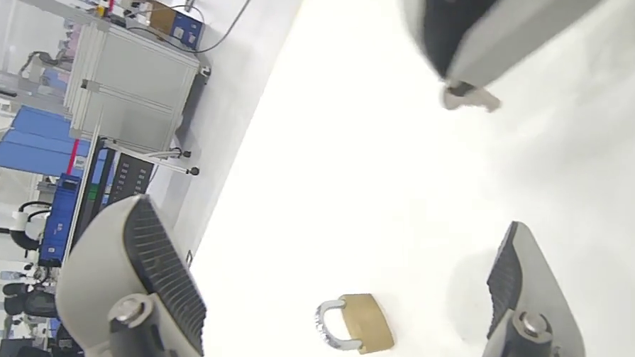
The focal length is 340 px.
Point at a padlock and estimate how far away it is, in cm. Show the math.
Pixel: (365, 326)
Endpoints: (341, 295), (364, 354)
Size in pixels = √((364 − 341)² + (354 − 295)²) = 63 px
Physical size ≈ 4.5 cm
Distance = focal length × physical size / size in pixels = 340 × 4.5 / 63 = 24.3 cm
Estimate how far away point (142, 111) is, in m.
2.691
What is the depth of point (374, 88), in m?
0.312
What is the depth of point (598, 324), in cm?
16.9
